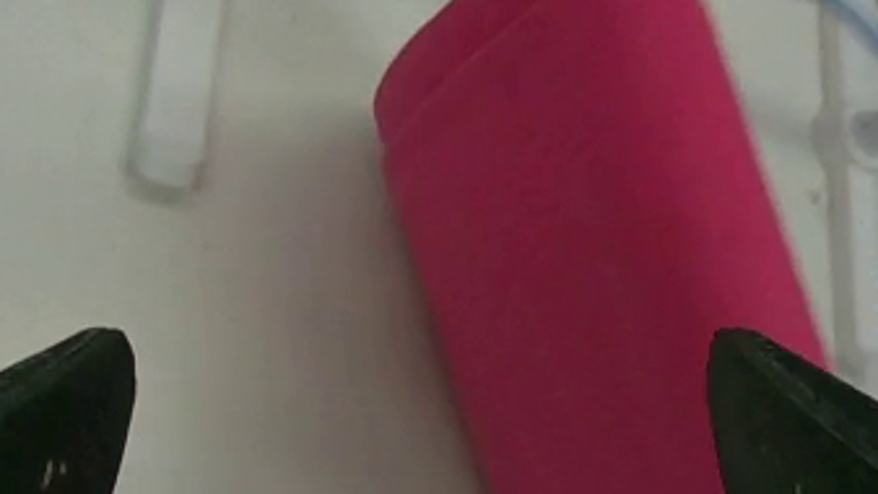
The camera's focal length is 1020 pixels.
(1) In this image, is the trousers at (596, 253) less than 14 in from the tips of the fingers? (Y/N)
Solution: Y.
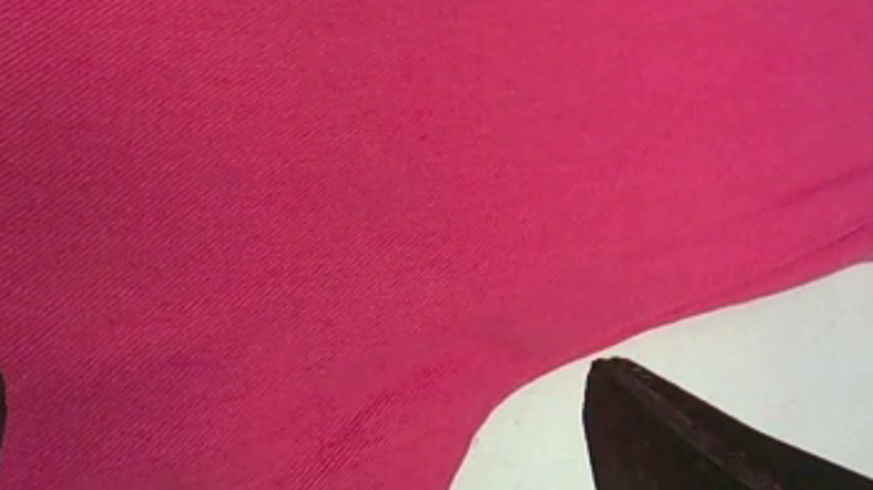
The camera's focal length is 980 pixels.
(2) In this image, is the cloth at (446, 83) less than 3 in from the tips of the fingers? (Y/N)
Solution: N.
